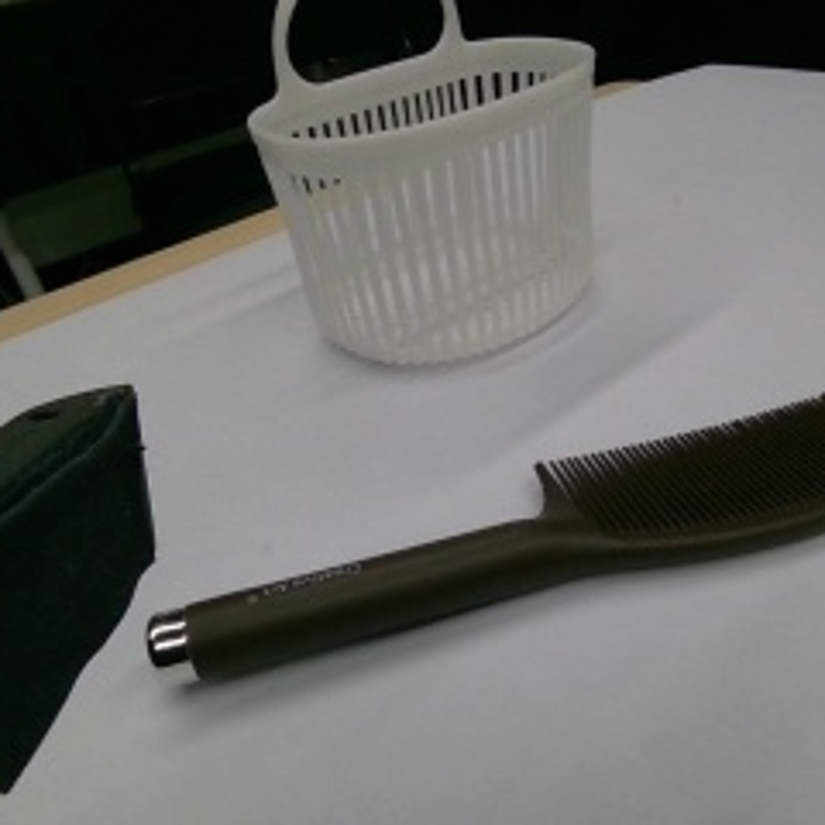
Suppose a robot labels objects in order along a horizontal pass, and the comb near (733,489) gets an earlier label than the handle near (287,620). Did it start at the left or right?
right
If the arm on the image's right takes whichever of the two is further right, which does it take, the handle or the comb?
the comb
